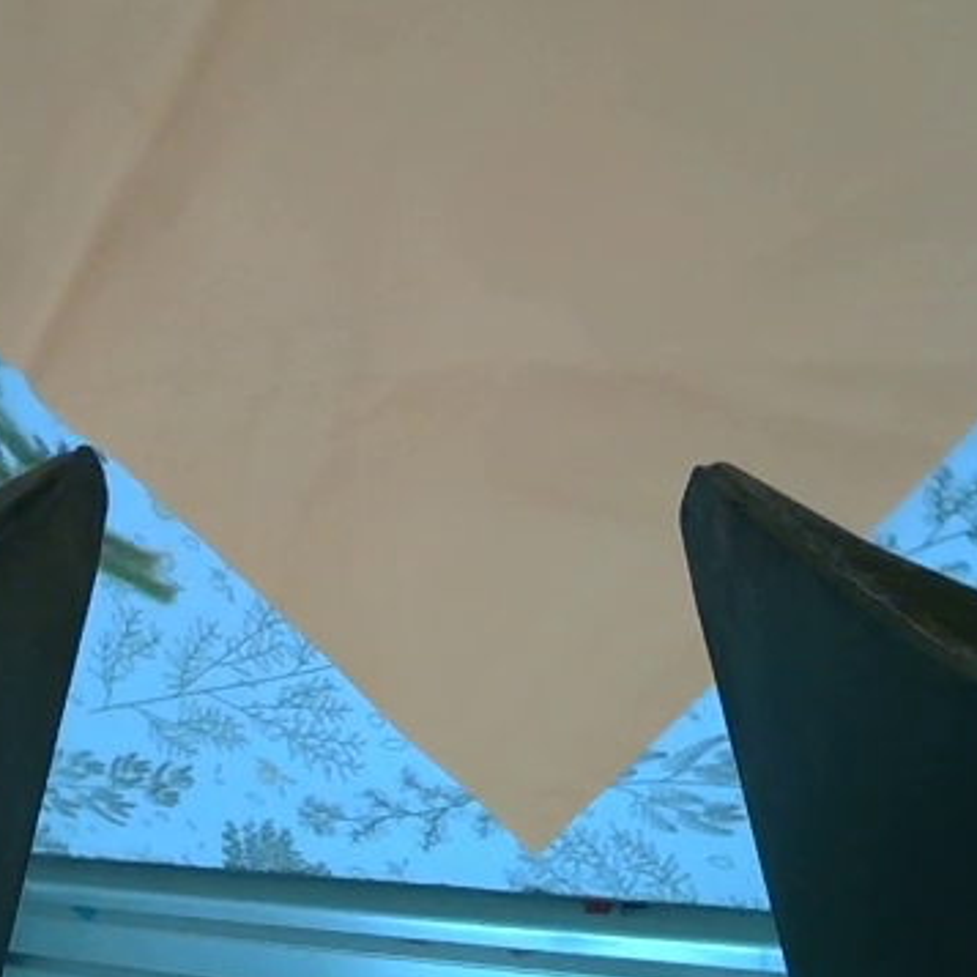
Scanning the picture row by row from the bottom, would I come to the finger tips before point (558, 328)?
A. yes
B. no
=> A
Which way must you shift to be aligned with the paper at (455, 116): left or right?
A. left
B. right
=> B
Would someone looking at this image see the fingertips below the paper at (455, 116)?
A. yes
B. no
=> A
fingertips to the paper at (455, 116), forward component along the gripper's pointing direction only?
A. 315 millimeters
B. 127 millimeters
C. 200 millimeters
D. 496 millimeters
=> C
